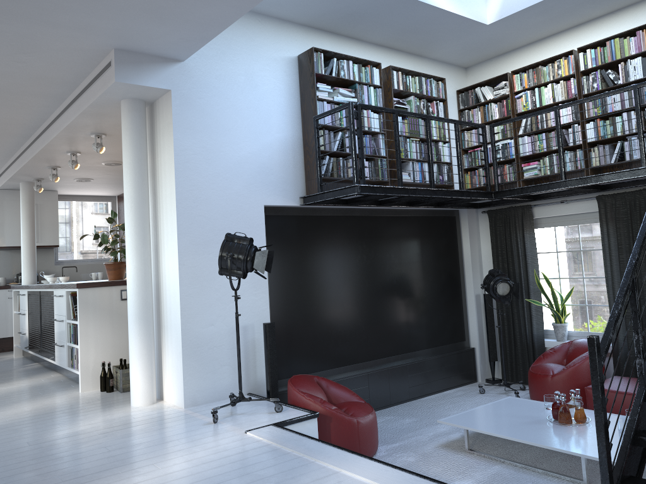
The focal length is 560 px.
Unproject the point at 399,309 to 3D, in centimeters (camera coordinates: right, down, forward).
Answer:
(97, 114, 711)

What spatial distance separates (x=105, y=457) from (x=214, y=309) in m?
1.79

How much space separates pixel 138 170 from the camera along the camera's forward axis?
5515 millimetres

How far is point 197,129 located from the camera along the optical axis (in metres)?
5.50

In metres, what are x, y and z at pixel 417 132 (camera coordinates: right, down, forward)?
(1.19, -1.10, 7.05)

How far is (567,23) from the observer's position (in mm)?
6847

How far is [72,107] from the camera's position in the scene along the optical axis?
6209 mm

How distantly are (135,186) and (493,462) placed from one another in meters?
4.13

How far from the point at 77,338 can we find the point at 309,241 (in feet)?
9.41

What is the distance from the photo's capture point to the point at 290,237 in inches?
244

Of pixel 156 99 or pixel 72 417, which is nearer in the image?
pixel 72 417

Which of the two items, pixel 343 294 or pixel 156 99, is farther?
pixel 343 294

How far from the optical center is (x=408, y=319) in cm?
719

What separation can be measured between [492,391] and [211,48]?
5400 millimetres

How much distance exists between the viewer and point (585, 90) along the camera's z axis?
21.6 feet

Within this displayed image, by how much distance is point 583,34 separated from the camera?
22.6 feet

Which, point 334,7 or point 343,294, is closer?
point 334,7

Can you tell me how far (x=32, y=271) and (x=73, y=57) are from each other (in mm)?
5843

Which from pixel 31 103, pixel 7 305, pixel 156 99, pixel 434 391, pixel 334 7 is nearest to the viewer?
pixel 156 99

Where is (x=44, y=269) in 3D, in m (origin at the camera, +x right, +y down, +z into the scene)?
(-5.54, 0.99, 11.13)

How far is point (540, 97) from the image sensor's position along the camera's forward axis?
7.07 metres

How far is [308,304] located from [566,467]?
2.93 meters

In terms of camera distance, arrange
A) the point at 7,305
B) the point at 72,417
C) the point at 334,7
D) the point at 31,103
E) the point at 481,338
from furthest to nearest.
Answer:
the point at 7,305
the point at 481,338
the point at 31,103
the point at 334,7
the point at 72,417
